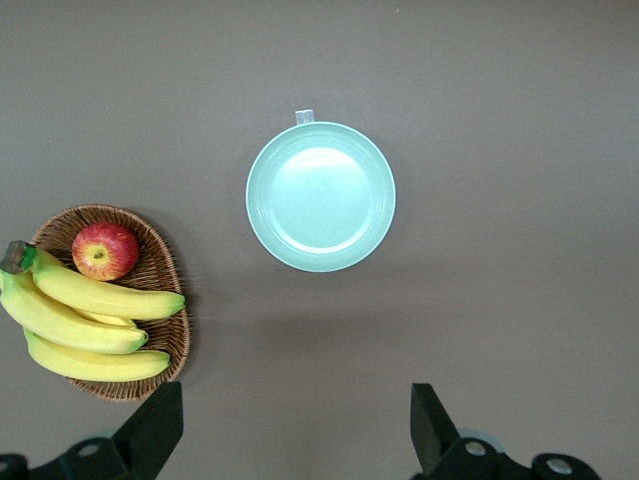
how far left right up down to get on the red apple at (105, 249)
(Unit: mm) left by 260 / up by 28
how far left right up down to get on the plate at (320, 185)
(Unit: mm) right by 7 / up by 110
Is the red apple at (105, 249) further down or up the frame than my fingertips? up
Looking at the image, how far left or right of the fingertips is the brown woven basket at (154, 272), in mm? left by 225
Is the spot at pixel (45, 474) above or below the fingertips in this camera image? below
